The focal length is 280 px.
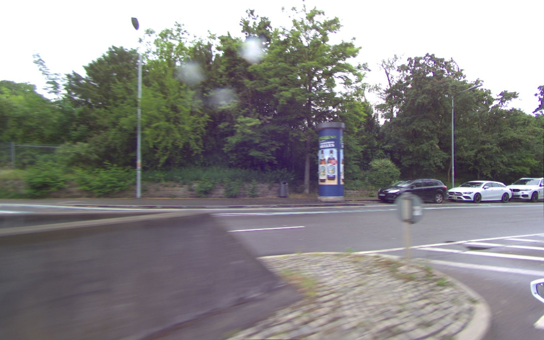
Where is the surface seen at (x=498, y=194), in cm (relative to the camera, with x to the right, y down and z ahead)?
(1545, 150, 1922)

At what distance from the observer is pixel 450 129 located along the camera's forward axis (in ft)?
74.8

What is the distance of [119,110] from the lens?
50.6 feet

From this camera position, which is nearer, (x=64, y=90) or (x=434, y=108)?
(x=64, y=90)

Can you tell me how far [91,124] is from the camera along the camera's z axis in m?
16.8

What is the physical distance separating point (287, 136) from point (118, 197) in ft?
33.1

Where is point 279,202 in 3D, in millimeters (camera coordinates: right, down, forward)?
(245, 1417, 13479)

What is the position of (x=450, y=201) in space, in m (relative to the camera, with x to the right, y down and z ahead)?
(10.58, 1.71, 16.69)

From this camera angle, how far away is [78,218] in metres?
8.82

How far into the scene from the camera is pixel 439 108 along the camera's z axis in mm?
21536

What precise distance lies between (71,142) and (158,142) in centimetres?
536

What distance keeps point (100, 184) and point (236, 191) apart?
23.4ft

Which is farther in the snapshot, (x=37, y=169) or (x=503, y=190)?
(x=503, y=190)

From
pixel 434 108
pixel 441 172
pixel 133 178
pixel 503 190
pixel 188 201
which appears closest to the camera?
pixel 188 201

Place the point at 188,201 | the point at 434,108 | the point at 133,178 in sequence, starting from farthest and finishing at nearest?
the point at 434,108 > the point at 133,178 > the point at 188,201

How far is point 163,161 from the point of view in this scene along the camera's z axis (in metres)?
17.8

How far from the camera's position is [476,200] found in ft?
58.3

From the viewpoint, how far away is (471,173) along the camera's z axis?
94.8 feet

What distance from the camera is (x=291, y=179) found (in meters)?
19.1

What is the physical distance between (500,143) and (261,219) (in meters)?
28.5

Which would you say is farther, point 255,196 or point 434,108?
point 434,108

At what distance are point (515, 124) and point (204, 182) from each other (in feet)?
97.5

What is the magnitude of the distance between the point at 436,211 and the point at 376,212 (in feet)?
8.88
